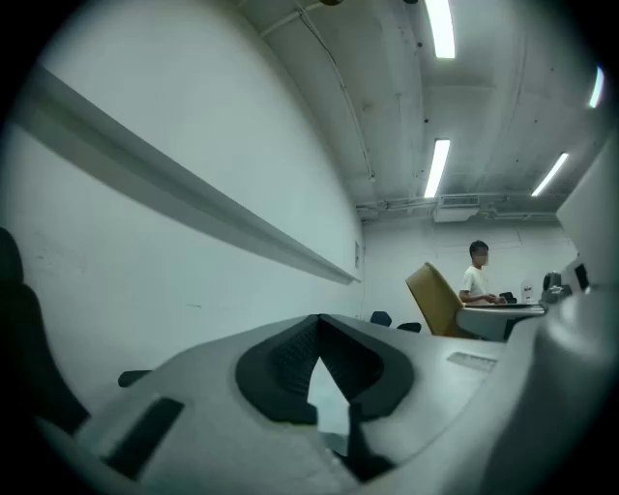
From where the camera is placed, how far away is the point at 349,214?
2.646 m

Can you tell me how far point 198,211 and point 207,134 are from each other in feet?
1.175

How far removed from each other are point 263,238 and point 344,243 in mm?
1516

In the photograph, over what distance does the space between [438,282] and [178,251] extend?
0.836 metres

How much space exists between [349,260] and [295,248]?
144.5 cm

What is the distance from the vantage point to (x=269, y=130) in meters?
0.820

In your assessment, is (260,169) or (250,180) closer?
(250,180)

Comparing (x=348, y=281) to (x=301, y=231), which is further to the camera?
(x=348, y=281)

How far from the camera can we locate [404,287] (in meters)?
3.017

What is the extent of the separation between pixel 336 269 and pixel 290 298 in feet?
3.341

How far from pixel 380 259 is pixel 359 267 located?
0.755m

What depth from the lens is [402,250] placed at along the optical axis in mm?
3350

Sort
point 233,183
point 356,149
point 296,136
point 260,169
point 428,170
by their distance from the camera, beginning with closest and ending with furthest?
point 233,183
point 260,169
point 296,136
point 356,149
point 428,170

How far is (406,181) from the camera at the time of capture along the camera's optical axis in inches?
96.48

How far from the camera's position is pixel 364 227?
4006 millimetres

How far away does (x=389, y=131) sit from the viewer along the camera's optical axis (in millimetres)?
1632

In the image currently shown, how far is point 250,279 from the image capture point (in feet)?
2.859

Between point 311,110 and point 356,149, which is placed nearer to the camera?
point 311,110

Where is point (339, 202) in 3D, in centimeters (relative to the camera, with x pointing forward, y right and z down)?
(212.5, 42.4, -66.6)

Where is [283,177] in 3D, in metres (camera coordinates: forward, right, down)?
(0.957, -0.196, -0.486)

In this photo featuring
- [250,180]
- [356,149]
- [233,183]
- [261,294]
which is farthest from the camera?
[356,149]

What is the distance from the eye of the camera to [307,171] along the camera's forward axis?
1.263 meters

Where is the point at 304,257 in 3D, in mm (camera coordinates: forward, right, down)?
(1469, -77, 112)
